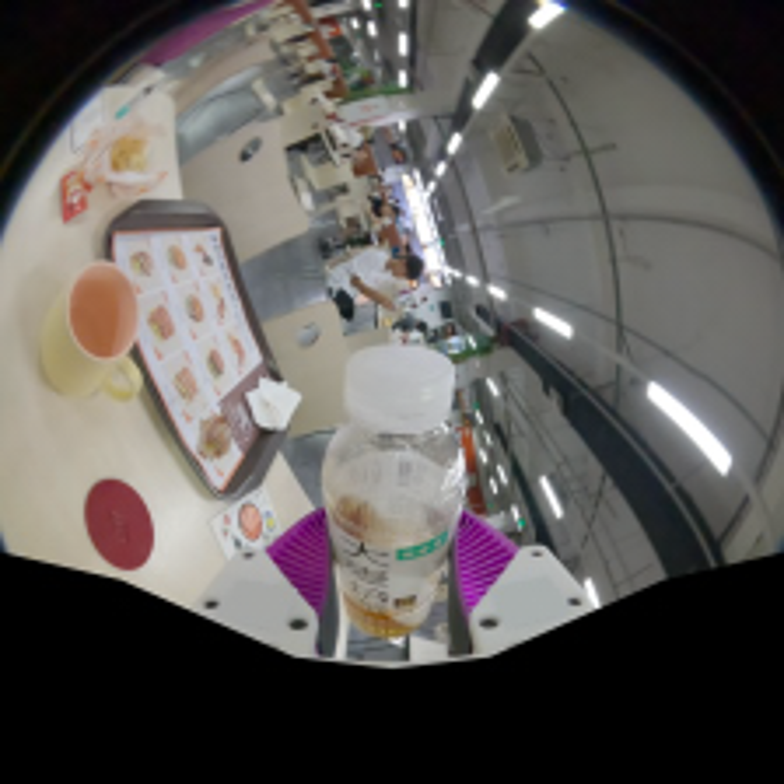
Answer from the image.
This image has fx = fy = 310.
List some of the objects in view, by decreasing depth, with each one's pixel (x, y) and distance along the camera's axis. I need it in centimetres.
1. white crumpled napkin: [271, 404]; 49.5 cm
2. brown serving tray: [190, 211]; 32.4 cm

